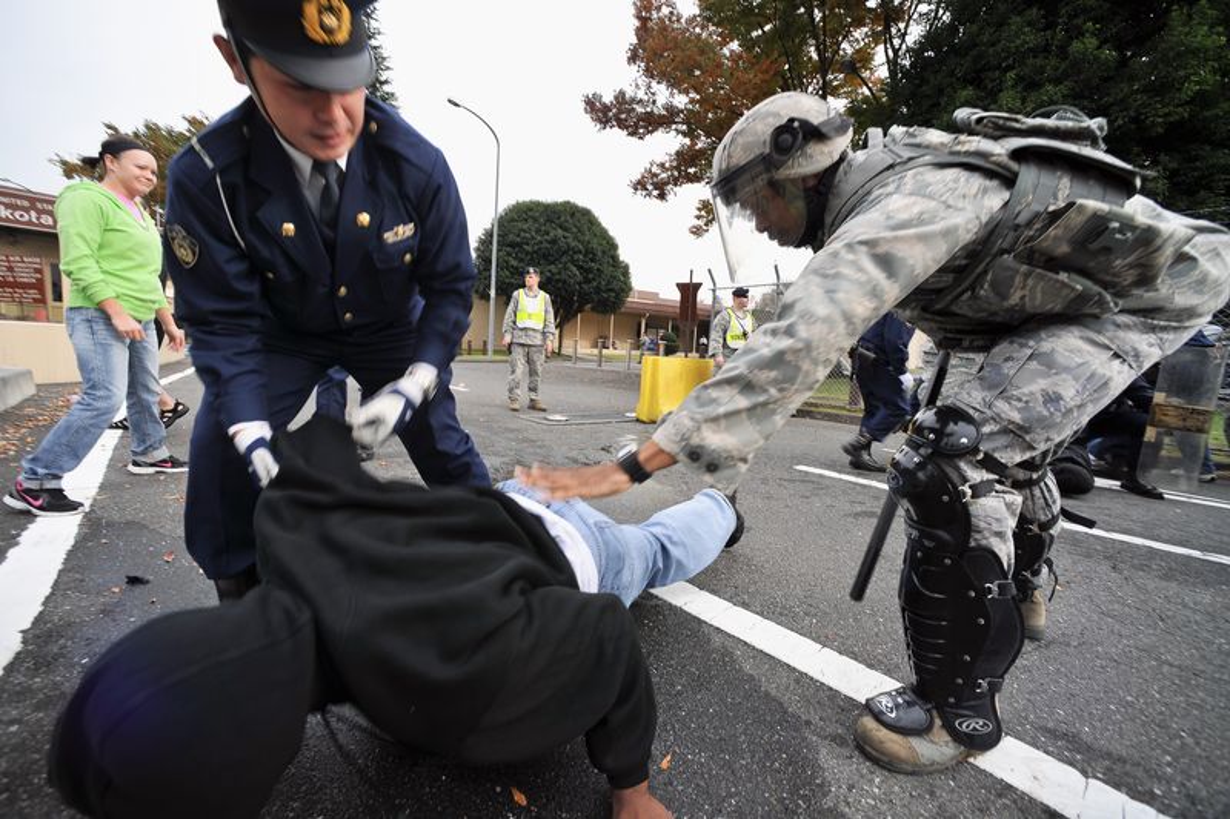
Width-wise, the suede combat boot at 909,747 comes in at 0.097 meters.
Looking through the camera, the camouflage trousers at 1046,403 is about 0.964 meters away.
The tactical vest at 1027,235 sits 0.911 meters from the camera.
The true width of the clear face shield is 0.208 meters.
